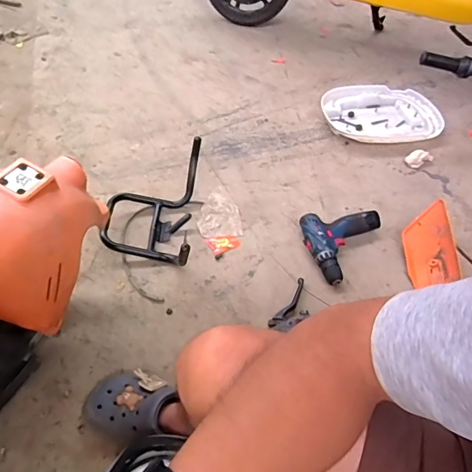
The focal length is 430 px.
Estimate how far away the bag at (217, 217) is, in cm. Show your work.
Endpoints: (206, 198), (239, 245)
Actual span ≈ 14.4 cm
Span in the image = sqrt((239 - 206)^2 + (245 - 198)^2) = 57 px
Distance = focal length * actual span / span in the image = 430 * 14.4 / 57 = 108.6 cm
